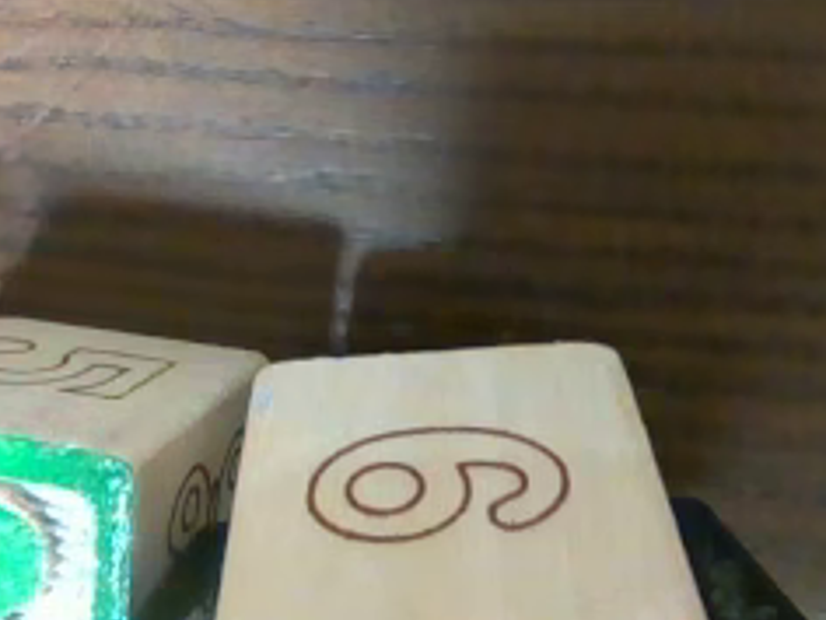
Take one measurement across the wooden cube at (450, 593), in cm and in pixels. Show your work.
Actual span ≈ 3.0 cm
Endpoints: (222, 593), (694, 593)
Apparent span = 694 − 222 = 472 px
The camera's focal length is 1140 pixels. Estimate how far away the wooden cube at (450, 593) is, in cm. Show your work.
Depth = focal length × actual span / apparent span = 1140 × 3.0 / 472 = 7.2 cm
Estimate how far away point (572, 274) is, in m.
0.103
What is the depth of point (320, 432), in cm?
8.7
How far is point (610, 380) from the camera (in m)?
0.091
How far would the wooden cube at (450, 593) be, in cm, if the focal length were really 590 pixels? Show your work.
Depth = focal length × actual span / apparent span = 590 × 3.0 / 472 = 3.8 cm
